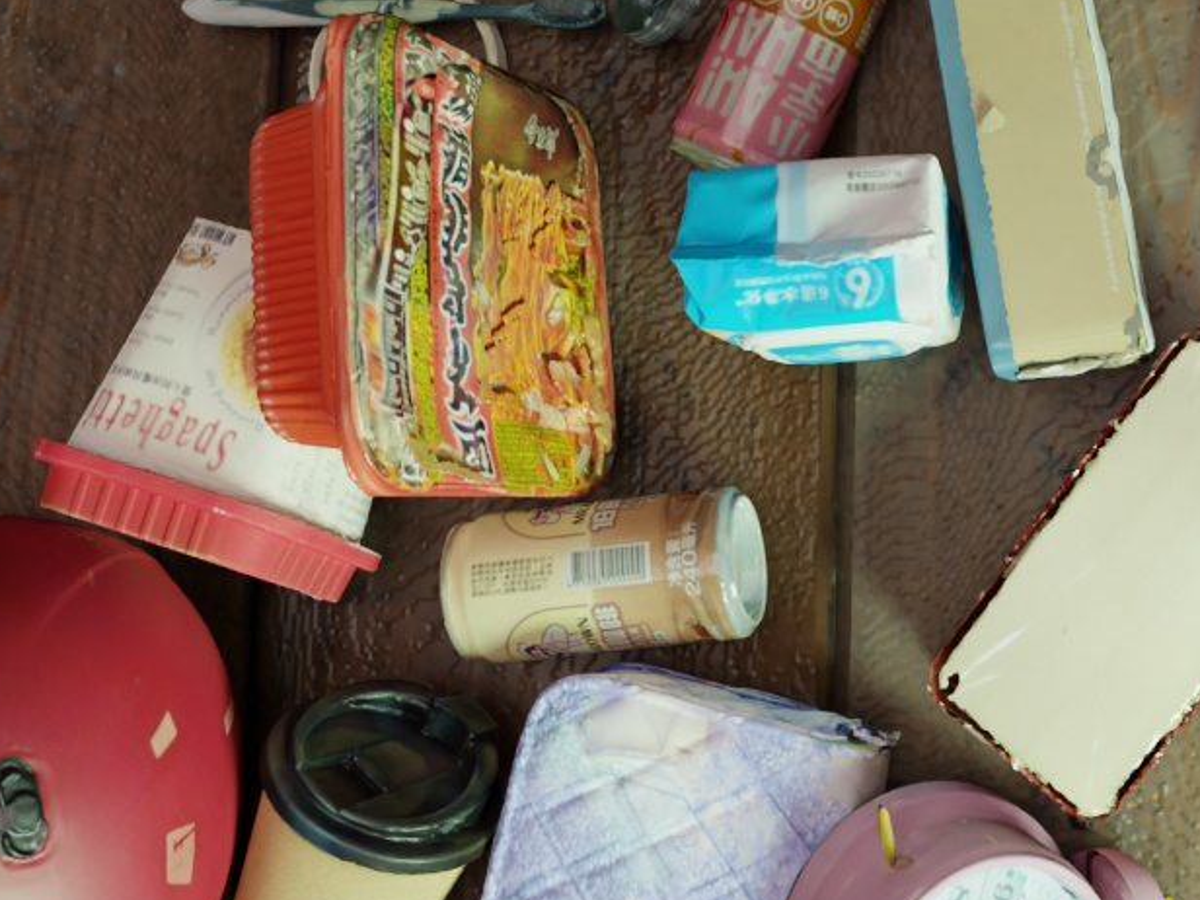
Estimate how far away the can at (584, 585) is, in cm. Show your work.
Edge pixels: (439, 594), (767, 559)
Physical span ≈ 12.8 cm
Apparent span = √((767 - 439)² + (594 - 559)²) = 330 px
Focal length ≈ 1790 px
Depth = focal length × physical span / apparent span = 1790 × 12.8 / 330 = 69.4 cm
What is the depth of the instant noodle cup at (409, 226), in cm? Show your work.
Edge pixels: (394, 15), (394, 496)
Physical span ≈ 17.7 cm
Apparent span = 496 - 15 = 481 px
Depth = focal length × physical span / apparent span = 1790 × 17.7 / 481 = 65.9 cm
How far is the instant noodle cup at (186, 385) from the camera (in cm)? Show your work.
Edge pixels: (33, 448), (380, 562)
Physical span ≈ 14.5 cm
Apparent span = √((380 - 33)² + (562 - 448)²) = 365 px
Depth = focal length × physical span / apparent span = 1790 × 14.5 / 365 = 71.1 cm
